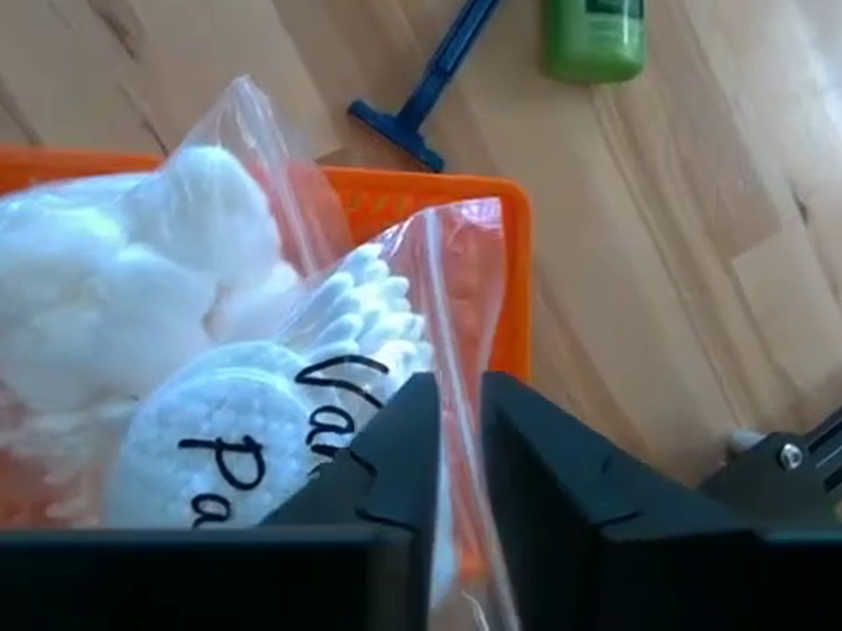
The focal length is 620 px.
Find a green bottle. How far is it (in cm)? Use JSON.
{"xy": [607, 39], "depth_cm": 22.3}
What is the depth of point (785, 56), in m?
0.28
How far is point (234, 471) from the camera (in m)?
0.11
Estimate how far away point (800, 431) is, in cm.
27.5
